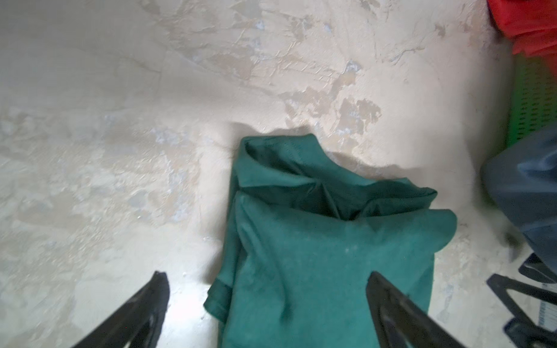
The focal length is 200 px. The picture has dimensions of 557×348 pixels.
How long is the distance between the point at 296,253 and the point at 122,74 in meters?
0.191

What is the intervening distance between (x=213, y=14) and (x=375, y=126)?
20.5 cm

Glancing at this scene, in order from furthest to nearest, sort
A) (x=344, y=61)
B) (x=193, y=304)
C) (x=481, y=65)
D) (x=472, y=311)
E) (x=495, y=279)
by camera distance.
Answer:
1. (x=472, y=311)
2. (x=481, y=65)
3. (x=495, y=279)
4. (x=344, y=61)
5. (x=193, y=304)

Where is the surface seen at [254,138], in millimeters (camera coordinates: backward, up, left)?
(-184, 30, 22)

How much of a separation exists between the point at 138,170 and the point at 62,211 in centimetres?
5.7

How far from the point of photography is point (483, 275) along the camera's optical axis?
36.1cm

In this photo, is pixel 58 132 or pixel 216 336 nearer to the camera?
pixel 58 132

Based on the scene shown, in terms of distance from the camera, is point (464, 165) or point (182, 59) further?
point (464, 165)

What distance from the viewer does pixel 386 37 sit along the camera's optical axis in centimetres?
24.4

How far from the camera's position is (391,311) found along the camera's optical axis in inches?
3.35

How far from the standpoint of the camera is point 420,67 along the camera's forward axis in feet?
0.882

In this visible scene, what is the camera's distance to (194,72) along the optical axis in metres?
0.168

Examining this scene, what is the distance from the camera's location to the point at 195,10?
0.164 meters

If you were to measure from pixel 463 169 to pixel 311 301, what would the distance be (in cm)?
30.7

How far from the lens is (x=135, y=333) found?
0.241ft

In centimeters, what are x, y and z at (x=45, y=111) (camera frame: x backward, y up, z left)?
(-13.4, 4.2, 16.6)

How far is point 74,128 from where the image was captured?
14.1 centimetres

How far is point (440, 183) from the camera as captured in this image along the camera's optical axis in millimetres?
302

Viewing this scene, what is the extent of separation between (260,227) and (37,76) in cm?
18.9

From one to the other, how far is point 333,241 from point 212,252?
0.358ft

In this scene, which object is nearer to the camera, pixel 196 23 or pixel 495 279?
pixel 196 23

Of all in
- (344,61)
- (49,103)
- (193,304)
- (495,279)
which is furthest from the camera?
(495,279)

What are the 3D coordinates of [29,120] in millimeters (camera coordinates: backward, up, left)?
(-131, 35, 175)
